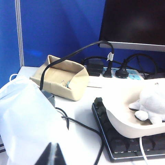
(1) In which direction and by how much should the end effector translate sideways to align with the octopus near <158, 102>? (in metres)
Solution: 0.159 metres right
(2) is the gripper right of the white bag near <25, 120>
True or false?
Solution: true
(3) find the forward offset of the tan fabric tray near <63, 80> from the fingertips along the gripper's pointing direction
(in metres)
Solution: around 0.303 metres
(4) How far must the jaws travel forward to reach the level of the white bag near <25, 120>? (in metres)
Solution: around 0.124 metres
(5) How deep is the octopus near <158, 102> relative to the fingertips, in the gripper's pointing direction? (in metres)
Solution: around 0.152 metres
